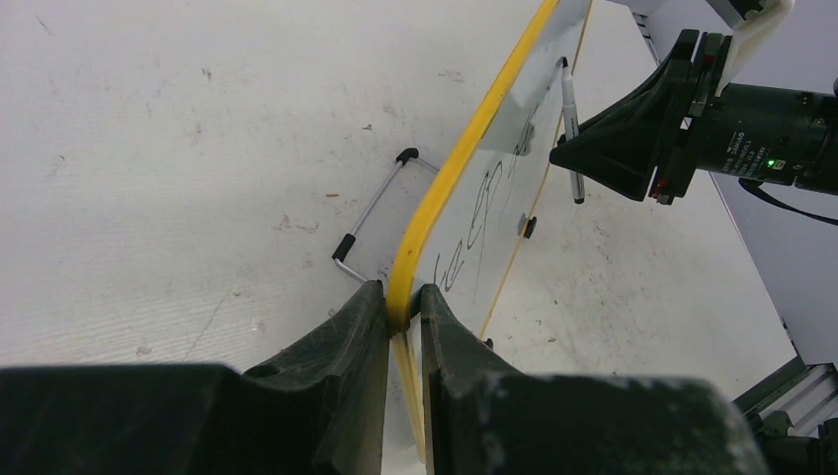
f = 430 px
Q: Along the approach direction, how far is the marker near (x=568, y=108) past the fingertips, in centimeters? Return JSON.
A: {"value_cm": 20.4}
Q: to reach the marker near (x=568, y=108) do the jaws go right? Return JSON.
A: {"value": true}
